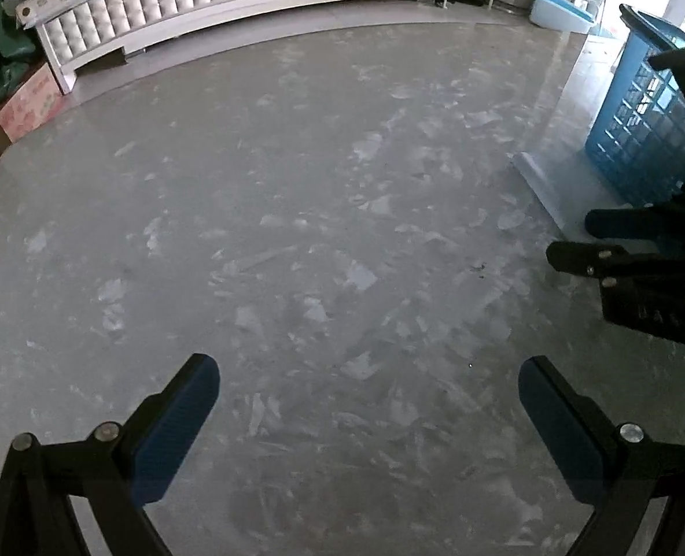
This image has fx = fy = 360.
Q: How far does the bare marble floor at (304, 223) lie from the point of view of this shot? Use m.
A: Roughly 0.189 m from the viewpoint.
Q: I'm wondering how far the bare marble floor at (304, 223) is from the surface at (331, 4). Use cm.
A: Around 144.3 cm, point to point.
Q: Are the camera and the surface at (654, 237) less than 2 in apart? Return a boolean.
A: False
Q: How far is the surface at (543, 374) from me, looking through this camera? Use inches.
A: The depth is 3.4 in.
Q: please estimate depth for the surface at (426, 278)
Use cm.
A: 17.5 cm from the camera.
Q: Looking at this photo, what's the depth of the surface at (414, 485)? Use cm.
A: Roughly 13.2 cm from the viewpoint.
